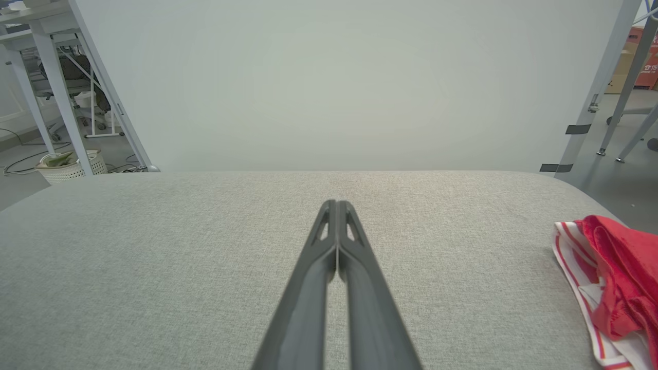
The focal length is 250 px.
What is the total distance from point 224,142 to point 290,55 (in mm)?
327

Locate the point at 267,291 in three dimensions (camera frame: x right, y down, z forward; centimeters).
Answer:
(-6.0, 10.7, 24.8)

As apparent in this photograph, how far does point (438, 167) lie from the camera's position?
63.3 centimetres

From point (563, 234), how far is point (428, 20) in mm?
432

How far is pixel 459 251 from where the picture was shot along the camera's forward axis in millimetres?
276

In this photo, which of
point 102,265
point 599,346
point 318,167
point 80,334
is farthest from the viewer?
point 318,167

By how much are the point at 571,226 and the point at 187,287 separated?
39.2 cm

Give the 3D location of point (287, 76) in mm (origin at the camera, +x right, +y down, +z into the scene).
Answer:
(-97, -253, 595)

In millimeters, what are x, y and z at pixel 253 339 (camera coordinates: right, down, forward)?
(-63, 133, 211)

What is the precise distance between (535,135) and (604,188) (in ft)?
2.795

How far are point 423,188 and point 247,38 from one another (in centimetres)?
50.6

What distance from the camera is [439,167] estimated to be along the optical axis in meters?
0.633

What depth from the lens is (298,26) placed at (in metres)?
0.533

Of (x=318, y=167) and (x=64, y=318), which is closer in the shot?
(x=64, y=318)

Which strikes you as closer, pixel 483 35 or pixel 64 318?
pixel 64 318

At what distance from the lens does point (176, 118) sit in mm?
734

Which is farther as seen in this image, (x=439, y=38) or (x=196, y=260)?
(x=439, y=38)

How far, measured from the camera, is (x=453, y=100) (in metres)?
0.542

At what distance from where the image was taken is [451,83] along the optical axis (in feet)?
1.724

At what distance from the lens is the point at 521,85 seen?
0.497m

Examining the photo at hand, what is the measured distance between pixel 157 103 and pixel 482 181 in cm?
84.3

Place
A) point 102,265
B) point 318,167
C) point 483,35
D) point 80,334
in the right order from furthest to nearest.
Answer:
point 318,167, point 483,35, point 102,265, point 80,334

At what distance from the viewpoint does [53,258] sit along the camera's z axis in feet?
1.024
